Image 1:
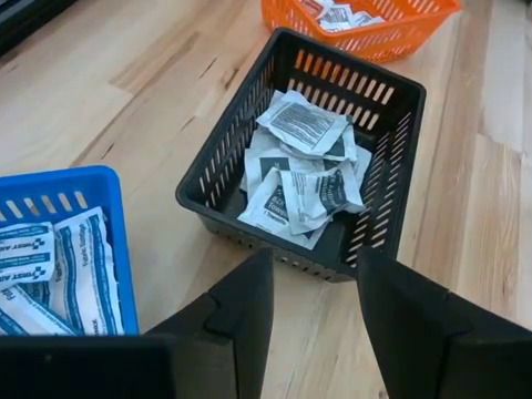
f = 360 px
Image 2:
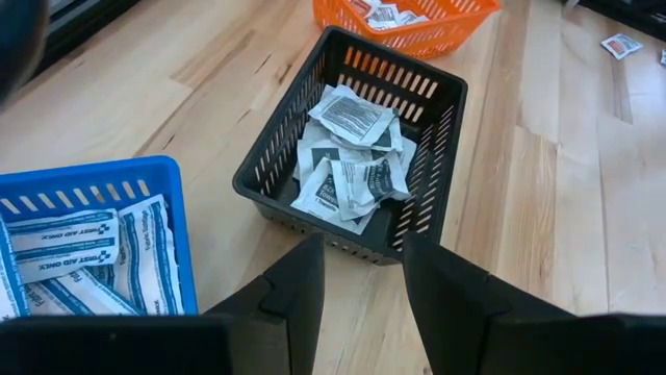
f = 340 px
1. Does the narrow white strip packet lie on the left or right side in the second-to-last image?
Left.
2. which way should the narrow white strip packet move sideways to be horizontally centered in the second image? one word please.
Right.
